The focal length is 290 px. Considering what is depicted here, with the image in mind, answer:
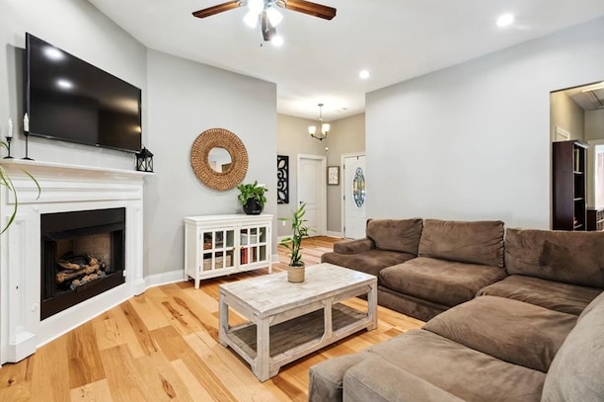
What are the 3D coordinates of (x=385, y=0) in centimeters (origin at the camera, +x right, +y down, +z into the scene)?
(72, -175, 254)

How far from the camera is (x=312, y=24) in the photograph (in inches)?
114

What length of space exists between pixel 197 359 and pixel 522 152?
3.83 meters

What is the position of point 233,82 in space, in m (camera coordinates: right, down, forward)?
(-0.98, -1.70, 4.16)

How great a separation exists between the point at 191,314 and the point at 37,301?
1.14 meters

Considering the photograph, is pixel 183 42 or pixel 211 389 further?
pixel 183 42

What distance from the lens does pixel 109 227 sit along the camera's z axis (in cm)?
287

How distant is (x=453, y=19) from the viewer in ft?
9.28

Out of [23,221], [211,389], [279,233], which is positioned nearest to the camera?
[211,389]

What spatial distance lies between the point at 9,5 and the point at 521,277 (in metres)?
4.43

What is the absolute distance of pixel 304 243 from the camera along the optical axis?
21.2 ft

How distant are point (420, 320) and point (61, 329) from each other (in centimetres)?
300

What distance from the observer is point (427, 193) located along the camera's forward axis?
4192mm

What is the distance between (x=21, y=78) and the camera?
2081 mm

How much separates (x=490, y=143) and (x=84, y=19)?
4.44 meters

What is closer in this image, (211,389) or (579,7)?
(211,389)

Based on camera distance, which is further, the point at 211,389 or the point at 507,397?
the point at 211,389

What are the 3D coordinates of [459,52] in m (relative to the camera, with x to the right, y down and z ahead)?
(1.90, -1.79, 3.53)

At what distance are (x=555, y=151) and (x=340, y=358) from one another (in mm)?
3435

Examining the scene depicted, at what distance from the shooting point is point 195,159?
3.81 meters

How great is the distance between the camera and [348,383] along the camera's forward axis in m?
1.03

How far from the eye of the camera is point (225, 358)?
2045 millimetres

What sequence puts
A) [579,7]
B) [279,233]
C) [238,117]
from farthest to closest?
[279,233]
[238,117]
[579,7]
